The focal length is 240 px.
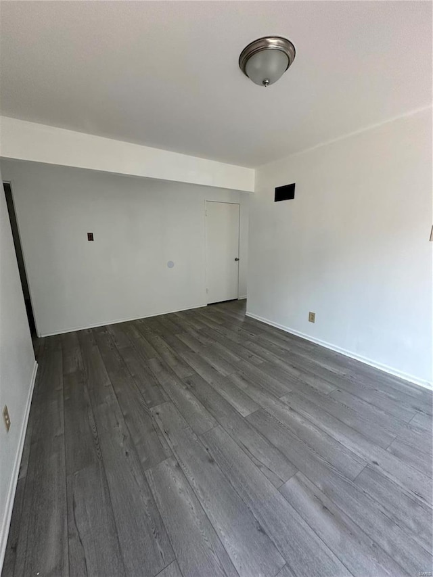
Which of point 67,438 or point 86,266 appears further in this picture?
point 86,266

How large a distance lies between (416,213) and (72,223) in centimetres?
394

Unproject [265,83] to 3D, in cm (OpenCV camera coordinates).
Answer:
(30, -125, 145)

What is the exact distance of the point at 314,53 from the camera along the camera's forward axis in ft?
4.25

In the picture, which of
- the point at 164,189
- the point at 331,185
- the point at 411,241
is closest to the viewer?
the point at 411,241

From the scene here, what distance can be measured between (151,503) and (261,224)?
334cm

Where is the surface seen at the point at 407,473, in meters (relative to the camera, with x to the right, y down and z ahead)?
(1.12, 1.09, 1.39)

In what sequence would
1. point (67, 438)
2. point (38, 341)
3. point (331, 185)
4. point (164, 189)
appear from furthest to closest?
point (164, 189)
point (38, 341)
point (331, 185)
point (67, 438)

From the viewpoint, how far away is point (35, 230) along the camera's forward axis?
122 inches

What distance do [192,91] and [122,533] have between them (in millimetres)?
2574

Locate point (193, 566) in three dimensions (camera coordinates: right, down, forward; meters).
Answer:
(-0.10, 1.17, 1.00)

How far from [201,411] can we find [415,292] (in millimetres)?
2136

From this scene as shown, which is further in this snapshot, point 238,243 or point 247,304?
point 238,243

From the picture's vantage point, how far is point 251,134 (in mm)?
2346

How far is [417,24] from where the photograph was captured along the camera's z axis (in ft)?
3.71

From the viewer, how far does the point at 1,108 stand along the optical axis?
183 centimetres

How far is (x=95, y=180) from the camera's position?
337cm

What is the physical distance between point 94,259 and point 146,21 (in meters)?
2.96

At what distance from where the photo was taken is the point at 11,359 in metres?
1.63

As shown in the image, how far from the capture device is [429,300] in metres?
2.05

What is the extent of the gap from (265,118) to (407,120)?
120 cm

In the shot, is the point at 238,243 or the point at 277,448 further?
the point at 238,243

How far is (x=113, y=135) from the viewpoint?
2342 millimetres
